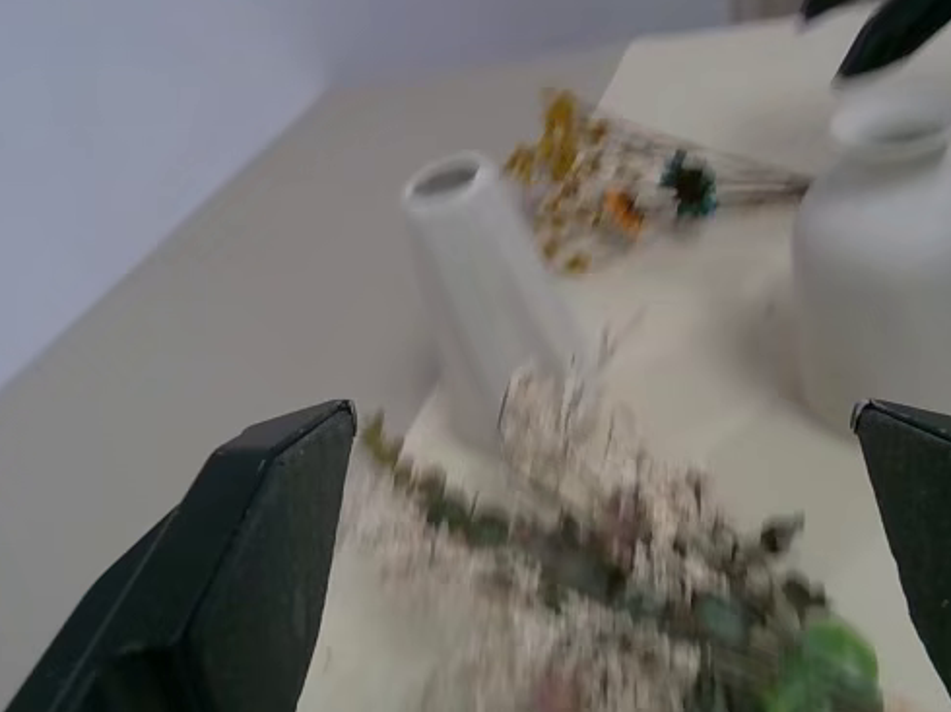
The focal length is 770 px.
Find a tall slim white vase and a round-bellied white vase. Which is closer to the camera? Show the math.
Tall slim white vase: at (501, 319), depth ≈ 35.0 cm
Round-bellied white vase: at (899, 229), depth ≈ 27.1 cm
Depths: 27.1 < 35.0
Closer: round-bellied white vase
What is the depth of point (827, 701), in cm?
23.4
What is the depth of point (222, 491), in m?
0.07
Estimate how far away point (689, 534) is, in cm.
25.9
